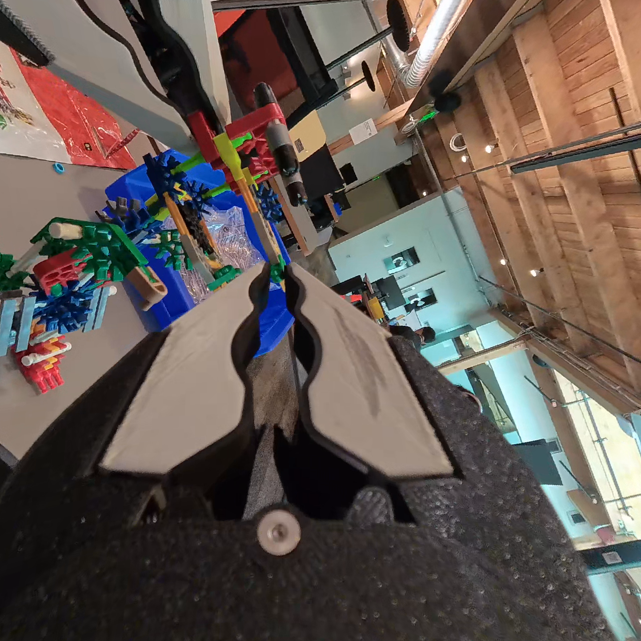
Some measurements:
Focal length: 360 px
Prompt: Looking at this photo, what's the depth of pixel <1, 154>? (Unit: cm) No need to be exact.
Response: approximately 25 centimetres

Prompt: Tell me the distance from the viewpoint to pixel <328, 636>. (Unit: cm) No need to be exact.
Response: approximately 4 centimetres

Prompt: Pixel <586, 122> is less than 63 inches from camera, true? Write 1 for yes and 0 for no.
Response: 0

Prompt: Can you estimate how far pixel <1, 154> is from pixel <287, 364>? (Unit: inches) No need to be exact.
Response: approximately 105 inches

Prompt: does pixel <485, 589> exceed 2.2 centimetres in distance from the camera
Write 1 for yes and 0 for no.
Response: 1

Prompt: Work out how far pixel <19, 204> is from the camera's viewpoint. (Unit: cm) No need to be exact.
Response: approximately 25 centimetres

